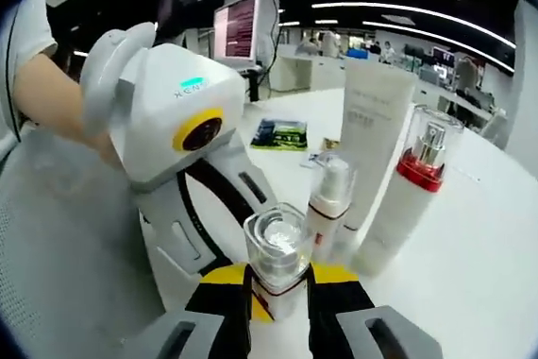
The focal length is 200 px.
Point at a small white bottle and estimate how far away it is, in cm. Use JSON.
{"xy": [332, 194], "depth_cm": 13.8}
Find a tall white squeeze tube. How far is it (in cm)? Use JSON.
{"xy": [378, 91], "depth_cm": 12.3}
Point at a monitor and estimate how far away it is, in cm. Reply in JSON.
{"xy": [236, 20], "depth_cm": 50.1}
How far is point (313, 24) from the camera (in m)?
4.229
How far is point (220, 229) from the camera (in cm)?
23.6
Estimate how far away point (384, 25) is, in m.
3.709
